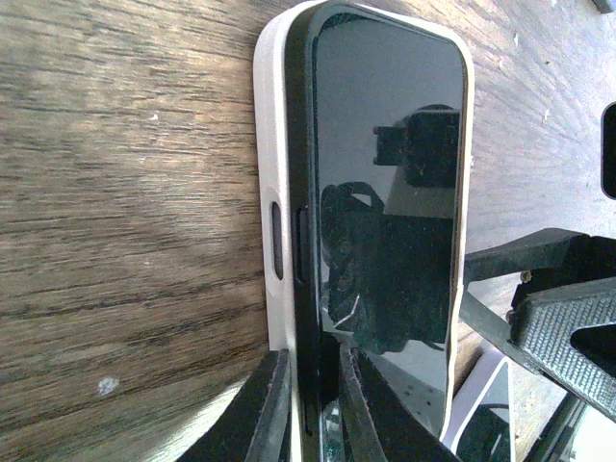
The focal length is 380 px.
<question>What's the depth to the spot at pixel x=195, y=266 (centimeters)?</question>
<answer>The distance between the lens and the spot at pixel x=195, y=266 is 8.4 cm.</answer>
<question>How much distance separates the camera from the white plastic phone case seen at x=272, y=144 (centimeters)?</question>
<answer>The white plastic phone case seen at x=272, y=144 lies at roughly 8.3 cm from the camera.</answer>
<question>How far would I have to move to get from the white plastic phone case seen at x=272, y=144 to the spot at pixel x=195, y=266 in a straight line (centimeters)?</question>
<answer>Measured in 3D, the distance from the white plastic phone case seen at x=272, y=144 to the spot at pixel x=195, y=266 is 3.2 cm.</answer>
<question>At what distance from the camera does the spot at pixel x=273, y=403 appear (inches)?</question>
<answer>From the viewpoint of this photo, the spot at pixel x=273, y=403 is 2.6 in away.</answer>
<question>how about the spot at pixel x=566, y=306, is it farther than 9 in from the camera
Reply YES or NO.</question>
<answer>NO</answer>
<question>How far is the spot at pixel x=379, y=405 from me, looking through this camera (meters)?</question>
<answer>The camera sees the spot at pixel x=379, y=405 at a depth of 0.063 m.</answer>
